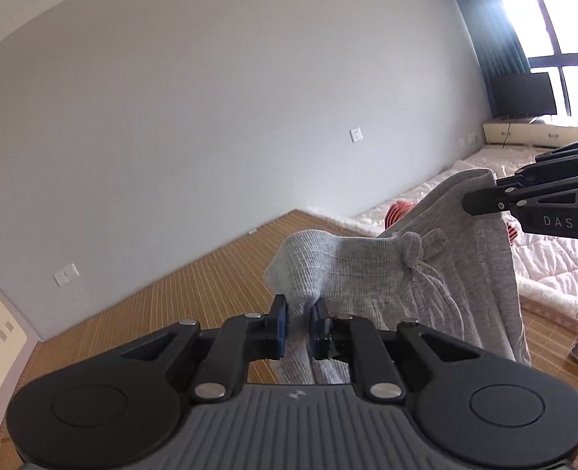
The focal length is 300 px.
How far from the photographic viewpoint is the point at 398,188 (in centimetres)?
231.5

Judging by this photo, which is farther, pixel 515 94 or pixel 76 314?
pixel 515 94

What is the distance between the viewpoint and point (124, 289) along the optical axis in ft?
5.545

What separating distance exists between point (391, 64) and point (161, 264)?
227.7 centimetres

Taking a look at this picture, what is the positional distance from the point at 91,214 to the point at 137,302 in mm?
611

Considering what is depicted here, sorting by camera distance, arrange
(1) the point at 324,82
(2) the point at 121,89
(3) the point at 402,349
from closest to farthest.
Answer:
(3) the point at 402,349 → (2) the point at 121,89 → (1) the point at 324,82

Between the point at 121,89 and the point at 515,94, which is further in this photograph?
the point at 515,94

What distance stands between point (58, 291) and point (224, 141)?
1.493 metres

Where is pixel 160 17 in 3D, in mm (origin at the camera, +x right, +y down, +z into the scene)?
(-817, -1370, 1357)

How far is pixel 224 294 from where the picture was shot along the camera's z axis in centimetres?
128.4

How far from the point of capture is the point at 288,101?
5.934ft

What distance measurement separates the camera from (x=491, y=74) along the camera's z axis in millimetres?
2342

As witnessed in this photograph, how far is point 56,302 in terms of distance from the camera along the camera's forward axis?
1.512 metres

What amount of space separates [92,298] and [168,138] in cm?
115.0

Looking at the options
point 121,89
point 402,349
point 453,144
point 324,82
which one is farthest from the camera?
point 453,144

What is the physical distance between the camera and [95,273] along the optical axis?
1.597m

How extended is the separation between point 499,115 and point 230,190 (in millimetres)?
3003

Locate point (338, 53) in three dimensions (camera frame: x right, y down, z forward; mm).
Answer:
(350, -1321, 1844)

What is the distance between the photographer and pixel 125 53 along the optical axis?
1349 mm

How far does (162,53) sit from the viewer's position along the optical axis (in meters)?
1.439

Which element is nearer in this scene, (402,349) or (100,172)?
(402,349)

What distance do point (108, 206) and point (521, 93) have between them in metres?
3.780

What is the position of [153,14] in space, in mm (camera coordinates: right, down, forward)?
(-864, -1396, 1330)
